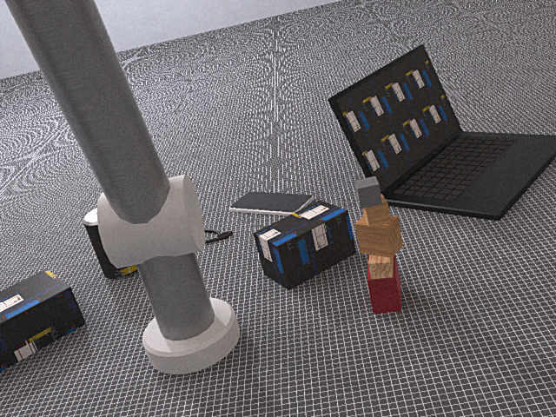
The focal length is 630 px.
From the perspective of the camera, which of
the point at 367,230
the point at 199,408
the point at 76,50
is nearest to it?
the point at 76,50

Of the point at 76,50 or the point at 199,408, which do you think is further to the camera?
the point at 199,408

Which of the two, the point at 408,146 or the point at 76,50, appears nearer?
the point at 76,50

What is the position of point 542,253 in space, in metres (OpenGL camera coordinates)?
(0.353, -0.060, -0.845)

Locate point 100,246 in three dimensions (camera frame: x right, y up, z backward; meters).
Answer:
(-0.285, -0.061, -1.015)

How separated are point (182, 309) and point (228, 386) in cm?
10.6

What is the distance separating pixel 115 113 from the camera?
62.1 cm

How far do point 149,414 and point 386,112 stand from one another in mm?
664

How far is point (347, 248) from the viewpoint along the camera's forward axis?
3.084 ft

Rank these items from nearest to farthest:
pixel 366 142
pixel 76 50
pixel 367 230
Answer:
pixel 76 50
pixel 367 230
pixel 366 142

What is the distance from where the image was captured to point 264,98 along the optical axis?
6.197ft

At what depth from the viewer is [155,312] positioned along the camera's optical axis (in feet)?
2.561

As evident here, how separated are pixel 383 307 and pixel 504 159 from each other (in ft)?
1.498

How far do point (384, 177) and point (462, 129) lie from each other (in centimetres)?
31.6

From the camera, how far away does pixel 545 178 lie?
1035 millimetres

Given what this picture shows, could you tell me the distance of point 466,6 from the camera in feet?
8.121

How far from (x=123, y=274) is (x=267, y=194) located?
320 mm

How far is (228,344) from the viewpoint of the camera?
790 mm

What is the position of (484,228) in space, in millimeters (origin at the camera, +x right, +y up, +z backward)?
(305, -29, -936)

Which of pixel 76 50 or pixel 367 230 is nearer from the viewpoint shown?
pixel 76 50

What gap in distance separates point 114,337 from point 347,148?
68.0 centimetres

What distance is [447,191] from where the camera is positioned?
104.1 cm

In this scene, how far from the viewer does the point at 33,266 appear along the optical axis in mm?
1169
